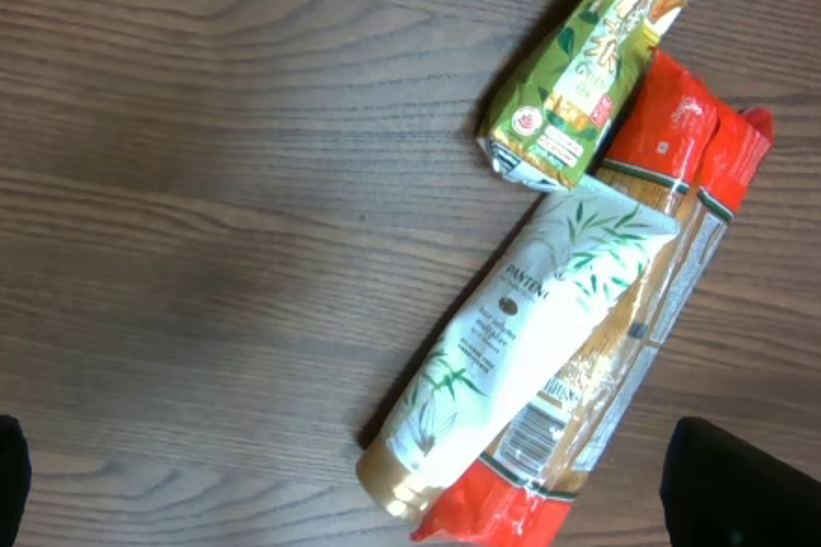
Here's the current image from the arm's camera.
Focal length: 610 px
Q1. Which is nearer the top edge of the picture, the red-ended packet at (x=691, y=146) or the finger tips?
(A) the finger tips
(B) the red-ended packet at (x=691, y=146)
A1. B

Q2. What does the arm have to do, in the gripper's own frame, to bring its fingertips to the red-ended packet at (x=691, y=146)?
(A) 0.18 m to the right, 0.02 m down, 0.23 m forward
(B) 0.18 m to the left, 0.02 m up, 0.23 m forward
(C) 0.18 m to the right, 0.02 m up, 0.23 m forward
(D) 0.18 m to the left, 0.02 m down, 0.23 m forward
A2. A

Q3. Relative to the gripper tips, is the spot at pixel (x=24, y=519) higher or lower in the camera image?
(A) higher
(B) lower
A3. B

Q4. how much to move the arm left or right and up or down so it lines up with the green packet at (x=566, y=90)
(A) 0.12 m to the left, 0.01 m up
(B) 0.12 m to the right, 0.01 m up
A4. B

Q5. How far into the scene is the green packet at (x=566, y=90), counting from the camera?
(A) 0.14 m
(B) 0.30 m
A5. B

